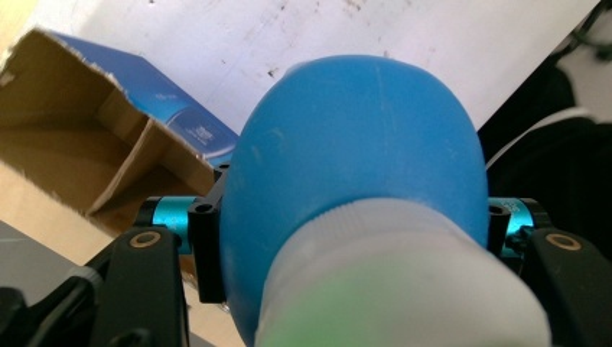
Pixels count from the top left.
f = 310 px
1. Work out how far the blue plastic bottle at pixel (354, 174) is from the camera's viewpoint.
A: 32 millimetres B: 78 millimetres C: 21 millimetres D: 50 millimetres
B
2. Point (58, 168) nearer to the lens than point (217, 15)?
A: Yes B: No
A
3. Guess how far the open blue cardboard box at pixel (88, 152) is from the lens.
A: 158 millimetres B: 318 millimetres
B
